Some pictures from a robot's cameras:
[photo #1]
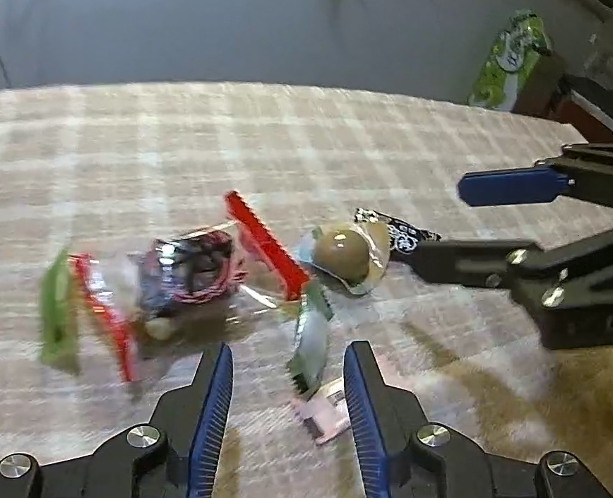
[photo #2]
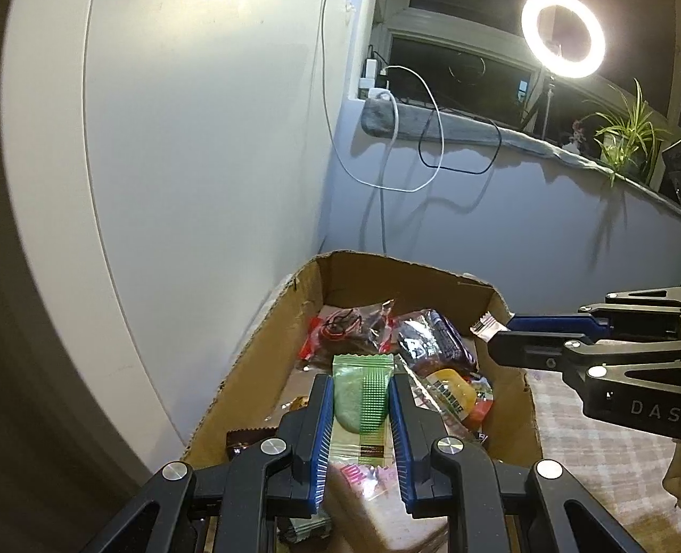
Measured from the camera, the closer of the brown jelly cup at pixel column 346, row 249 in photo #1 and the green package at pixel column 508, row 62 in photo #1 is the brown jelly cup.
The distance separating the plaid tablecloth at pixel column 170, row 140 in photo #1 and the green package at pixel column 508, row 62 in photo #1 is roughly 892 millimeters.
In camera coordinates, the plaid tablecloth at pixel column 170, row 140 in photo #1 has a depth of 244 millimeters.
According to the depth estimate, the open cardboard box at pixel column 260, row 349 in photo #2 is 199 millimeters from the camera.
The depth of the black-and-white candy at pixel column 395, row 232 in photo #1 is 228 millimeters.
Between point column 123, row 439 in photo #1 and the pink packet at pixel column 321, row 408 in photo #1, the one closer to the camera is point column 123, row 439 in photo #1.
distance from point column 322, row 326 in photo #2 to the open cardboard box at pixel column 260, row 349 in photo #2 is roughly 67 millimeters
